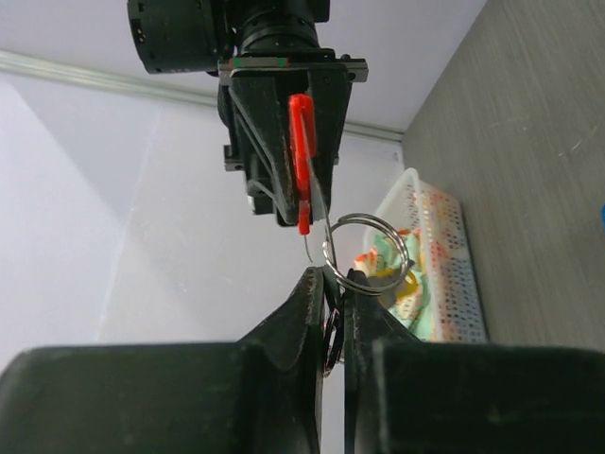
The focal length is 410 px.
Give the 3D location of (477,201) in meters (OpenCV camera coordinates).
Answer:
(0.288, -0.041, 0.645)

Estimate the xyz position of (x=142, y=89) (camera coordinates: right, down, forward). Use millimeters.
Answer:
(-358, -310, 954)

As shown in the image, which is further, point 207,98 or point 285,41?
point 207,98

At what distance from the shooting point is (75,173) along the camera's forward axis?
84.3 centimetres

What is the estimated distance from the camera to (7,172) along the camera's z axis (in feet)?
2.692

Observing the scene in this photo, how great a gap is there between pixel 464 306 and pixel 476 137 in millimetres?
292

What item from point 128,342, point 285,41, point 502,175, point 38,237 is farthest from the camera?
point 38,237

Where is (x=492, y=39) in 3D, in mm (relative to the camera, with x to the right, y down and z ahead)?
(321, -317, 662)

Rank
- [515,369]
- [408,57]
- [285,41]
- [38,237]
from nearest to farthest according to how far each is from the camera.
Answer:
[515,369], [285,41], [38,237], [408,57]

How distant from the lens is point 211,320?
0.753m

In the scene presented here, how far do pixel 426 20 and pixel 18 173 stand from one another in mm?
833

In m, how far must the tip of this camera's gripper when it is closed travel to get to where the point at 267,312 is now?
0.649

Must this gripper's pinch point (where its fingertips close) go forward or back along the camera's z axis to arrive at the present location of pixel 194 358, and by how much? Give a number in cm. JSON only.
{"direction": "back", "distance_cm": 11.4}

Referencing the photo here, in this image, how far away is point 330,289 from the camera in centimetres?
12.4

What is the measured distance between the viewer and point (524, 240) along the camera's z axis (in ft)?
1.726

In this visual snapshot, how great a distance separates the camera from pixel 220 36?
276mm

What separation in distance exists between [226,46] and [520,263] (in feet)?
1.510

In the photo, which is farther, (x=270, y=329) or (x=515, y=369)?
(x=270, y=329)

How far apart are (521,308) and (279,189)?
47.0 cm

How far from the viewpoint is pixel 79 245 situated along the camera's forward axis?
77.8 cm

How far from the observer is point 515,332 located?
0.521 meters

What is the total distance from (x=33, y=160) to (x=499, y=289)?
0.881m

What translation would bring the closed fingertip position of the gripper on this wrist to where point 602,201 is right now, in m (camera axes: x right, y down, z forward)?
(0.314, -0.046, 0.263)

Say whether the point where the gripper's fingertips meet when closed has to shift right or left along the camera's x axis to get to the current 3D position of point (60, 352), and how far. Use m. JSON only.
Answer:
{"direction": "left", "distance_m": 0.032}

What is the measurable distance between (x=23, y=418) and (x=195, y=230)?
2.685 feet

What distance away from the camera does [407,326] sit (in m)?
0.638

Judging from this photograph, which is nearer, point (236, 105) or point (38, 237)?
point (236, 105)
